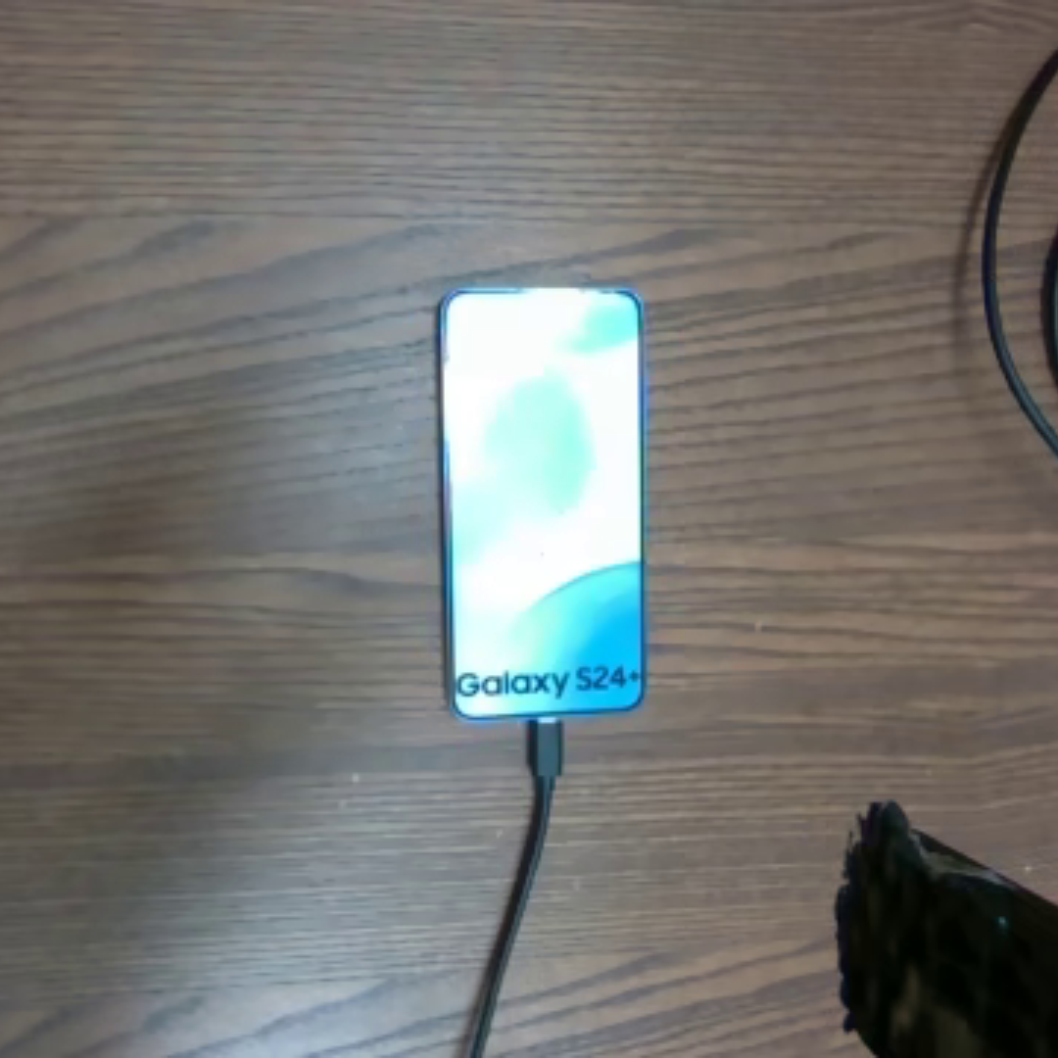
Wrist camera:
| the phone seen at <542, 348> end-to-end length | 156 mm |
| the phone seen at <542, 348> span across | 74 mm |
